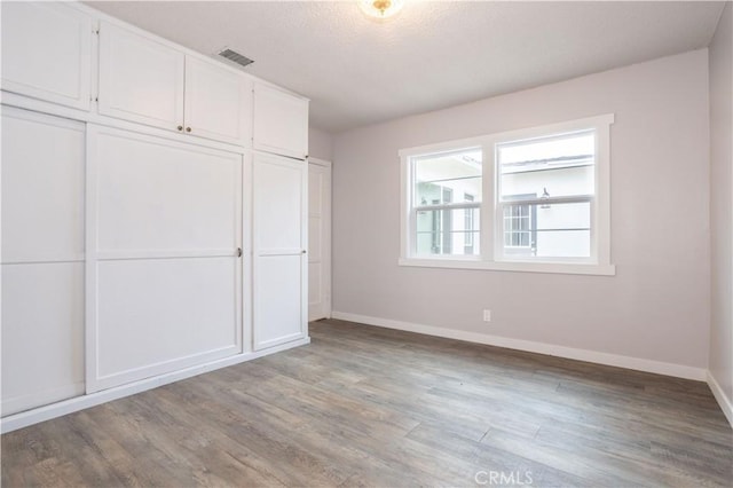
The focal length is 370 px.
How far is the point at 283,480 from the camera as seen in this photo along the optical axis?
1680mm

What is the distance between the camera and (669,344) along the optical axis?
3018 millimetres

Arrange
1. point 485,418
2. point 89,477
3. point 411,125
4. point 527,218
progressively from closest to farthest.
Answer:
point 89,477 → point 485,418 → point 527,218 → point 411,125

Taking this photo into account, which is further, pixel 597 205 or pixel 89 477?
pixel 597 205

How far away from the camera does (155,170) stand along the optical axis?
9.06 feet

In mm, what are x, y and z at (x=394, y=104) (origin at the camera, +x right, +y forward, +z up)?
(313, 4145, 1554)

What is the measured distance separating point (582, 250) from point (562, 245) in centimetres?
17

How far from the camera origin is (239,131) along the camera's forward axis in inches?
131

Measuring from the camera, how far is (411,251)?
15.0 feet

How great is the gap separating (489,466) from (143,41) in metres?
3.47

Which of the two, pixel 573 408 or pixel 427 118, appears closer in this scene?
pixel 573 408

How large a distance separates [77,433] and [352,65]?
323 cm

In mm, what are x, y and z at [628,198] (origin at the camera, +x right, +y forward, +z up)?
(2252, 3193, 389)

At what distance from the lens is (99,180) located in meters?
2.47

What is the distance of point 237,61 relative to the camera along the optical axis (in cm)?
313

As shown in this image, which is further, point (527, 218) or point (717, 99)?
point (527, 218)

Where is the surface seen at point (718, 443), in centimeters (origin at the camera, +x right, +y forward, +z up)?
(188, 198, -107)

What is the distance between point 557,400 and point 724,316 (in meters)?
1.21

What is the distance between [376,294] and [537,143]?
2.57 m

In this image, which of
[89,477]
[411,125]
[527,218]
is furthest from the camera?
[411,125]

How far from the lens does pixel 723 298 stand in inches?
97.6

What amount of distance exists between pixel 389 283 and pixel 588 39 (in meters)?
3.12

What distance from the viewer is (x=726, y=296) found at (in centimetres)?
239
